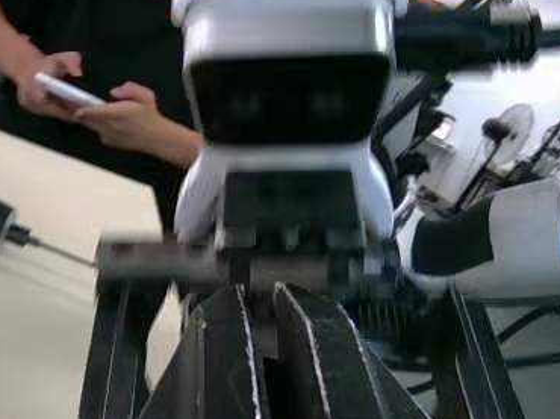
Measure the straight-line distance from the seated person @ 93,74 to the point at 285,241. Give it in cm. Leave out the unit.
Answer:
84.9
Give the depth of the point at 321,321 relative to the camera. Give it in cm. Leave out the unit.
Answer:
7.7
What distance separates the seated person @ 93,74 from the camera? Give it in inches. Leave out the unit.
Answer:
35.7
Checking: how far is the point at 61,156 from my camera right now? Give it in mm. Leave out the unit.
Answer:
749
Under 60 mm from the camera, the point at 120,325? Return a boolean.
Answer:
False
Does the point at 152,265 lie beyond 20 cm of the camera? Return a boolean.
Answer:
False
